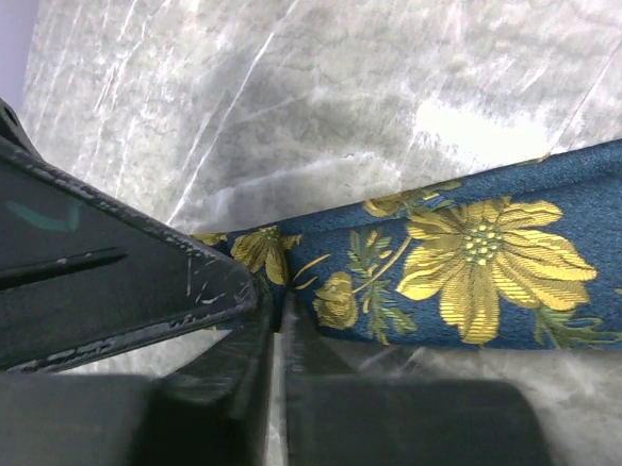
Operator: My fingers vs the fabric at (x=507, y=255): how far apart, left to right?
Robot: 57 mm to the right
